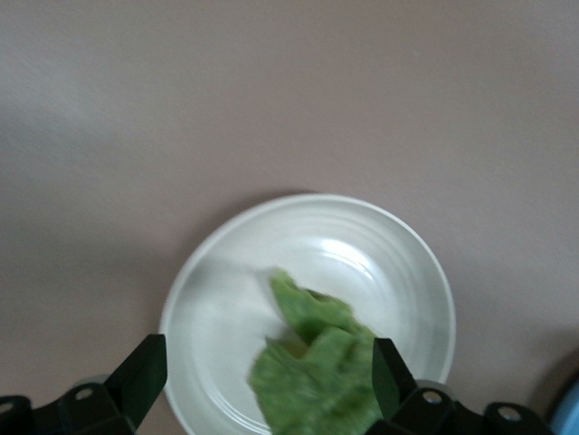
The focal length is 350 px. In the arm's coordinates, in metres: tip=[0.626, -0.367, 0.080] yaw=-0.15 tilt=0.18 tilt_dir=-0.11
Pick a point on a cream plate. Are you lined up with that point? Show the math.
Cream plate: at (342, 246)
Spot straight below the gripper: (257, 304)
Offset right in the image ~ 0.058 m
Offset up in the image ~ 0.038 m
Image right, in the arm's axes = (cos(yaw), sin(yaw)) = (cos(-0.15), sin(-0.15)) = (0.989, -0.149)
Image up, in the arm's axes = (-sin(yaw), cos(yaw)) = (0.149, 0.989)
Move = offset right * image right + offset up * image up = 0.058 * (0.989, -0.149) + 0.038 * (0.149, 0.989) = (0.063, 0.029) m
New position = tip + move = (0.626, -0.367) + (0.063, 0.029) = (0.689, -0.338) m
Length of the move = sqrt(0.063**2 + 0.029**2) = 0.069 m
Lined up (within 0.02 m)? 0.069 >= 0.02, so no
